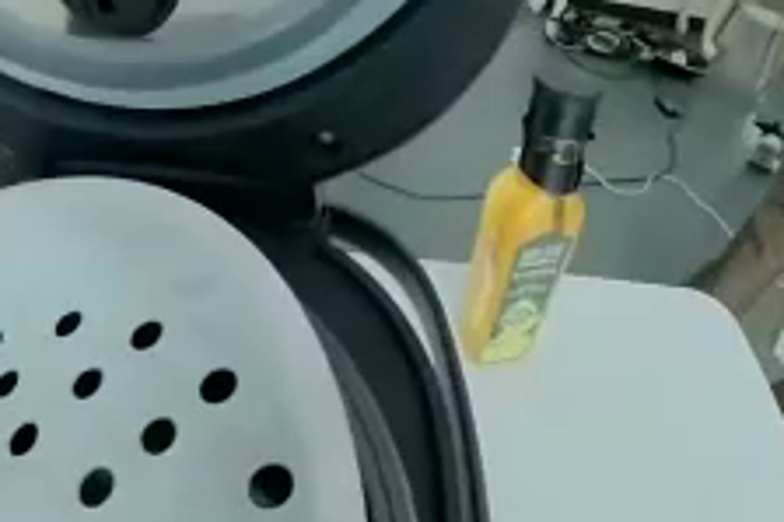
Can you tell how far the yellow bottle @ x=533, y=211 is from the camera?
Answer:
27 cm
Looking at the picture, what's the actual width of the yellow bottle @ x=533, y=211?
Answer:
5 cm
